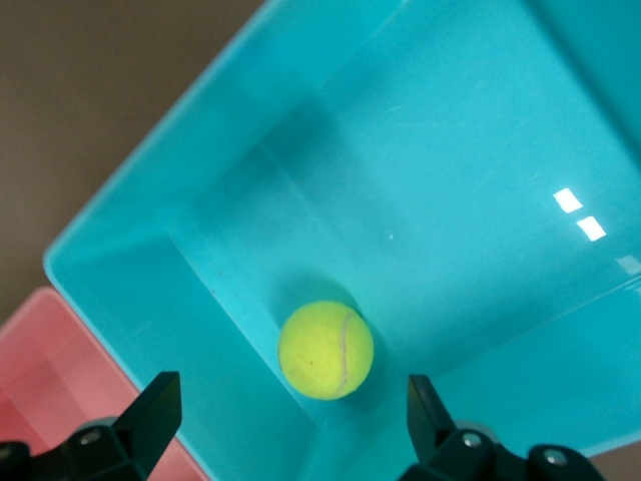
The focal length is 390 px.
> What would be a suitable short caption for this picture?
Tennis ball in a blue bin
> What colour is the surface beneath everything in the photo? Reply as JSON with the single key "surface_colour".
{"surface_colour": "brown"}
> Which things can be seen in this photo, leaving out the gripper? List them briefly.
tennis ball, blue bin, pink tub
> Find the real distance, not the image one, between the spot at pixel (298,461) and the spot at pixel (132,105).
They're about 0.303 metres apart.
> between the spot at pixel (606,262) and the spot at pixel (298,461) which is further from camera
The spot at pixel (298,461) is the farther one.
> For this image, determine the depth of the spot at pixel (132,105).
Depth: 0.293 metres.
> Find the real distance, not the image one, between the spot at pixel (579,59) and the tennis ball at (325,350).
They're about 0.221 metres apart.
